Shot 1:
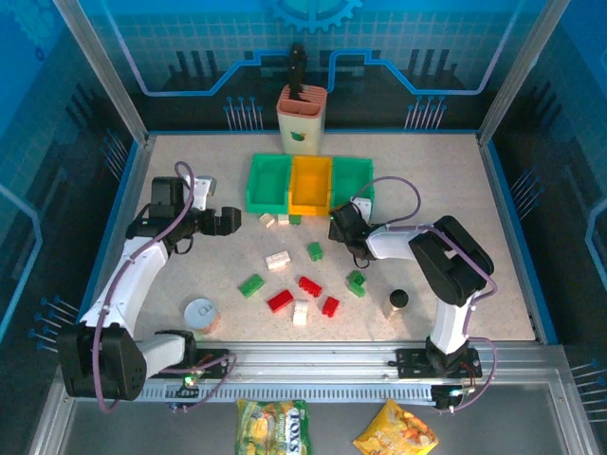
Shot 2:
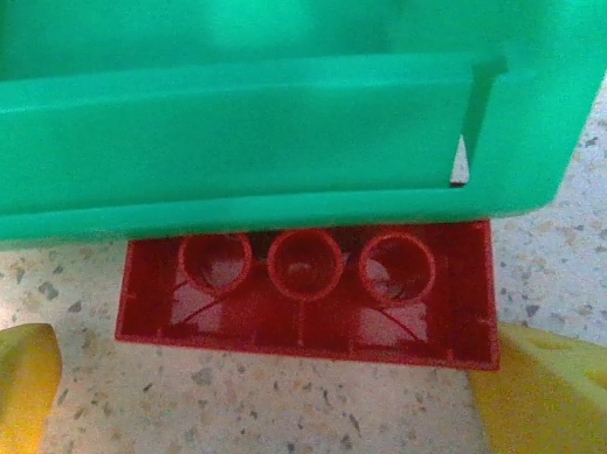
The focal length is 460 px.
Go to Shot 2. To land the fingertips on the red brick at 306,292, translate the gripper 8 mm to the right, 18 mm up and 4 mm back.
